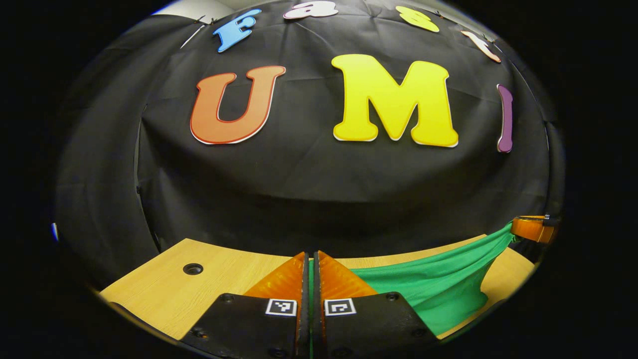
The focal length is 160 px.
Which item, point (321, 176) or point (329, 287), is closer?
point (329, 287)

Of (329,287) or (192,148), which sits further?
(192,148)

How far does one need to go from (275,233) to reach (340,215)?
0.20 meters

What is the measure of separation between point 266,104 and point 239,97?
0.343 feet

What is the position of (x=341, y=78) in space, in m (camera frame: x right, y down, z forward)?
(0.061, -0.311, 0.333)

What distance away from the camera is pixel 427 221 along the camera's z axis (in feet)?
1.21

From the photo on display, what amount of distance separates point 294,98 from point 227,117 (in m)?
0.20

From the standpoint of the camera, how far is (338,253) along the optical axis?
0.43 metres

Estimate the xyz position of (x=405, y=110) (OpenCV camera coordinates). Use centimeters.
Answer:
(21.6, -20.0, 31.4)

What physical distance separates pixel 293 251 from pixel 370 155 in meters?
0.38

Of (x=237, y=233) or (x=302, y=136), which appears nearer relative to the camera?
(x=302, y=136)

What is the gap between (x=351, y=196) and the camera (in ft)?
1.24

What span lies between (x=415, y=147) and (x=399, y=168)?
76 millimetres

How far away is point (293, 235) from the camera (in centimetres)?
42.7

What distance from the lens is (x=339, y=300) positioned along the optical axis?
0.203ft

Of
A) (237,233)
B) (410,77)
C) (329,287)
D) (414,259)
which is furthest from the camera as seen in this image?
(237,233)

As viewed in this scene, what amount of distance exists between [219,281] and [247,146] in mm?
385

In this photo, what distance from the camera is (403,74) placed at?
28.3cm

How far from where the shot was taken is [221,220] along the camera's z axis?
1.434ft

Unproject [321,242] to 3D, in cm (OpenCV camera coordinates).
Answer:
(1.0, 19.2, 42.4)

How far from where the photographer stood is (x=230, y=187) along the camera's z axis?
403 mm

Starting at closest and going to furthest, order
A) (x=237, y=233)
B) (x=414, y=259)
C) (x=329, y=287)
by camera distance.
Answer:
(x=329, y=287) < (x=414, y=259) < (x=237, y=233)

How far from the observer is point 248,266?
0.32 meters
